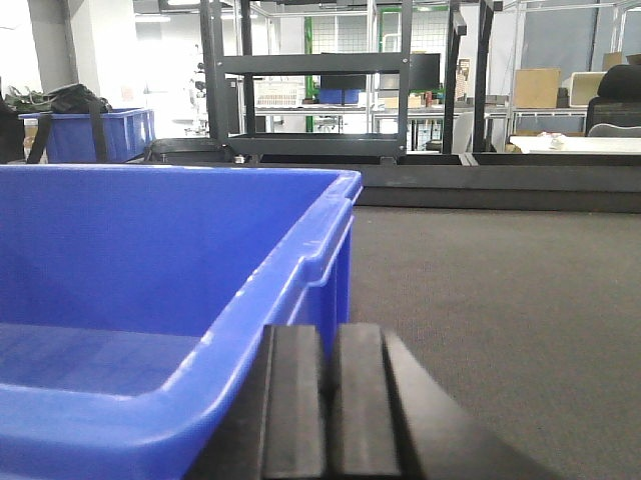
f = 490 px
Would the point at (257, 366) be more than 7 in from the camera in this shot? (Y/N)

N

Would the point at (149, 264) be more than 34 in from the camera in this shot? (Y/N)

N

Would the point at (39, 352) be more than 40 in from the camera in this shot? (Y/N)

N

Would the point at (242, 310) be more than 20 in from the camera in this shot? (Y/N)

N

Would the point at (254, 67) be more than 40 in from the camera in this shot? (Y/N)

Y

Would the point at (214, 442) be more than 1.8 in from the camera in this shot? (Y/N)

Y

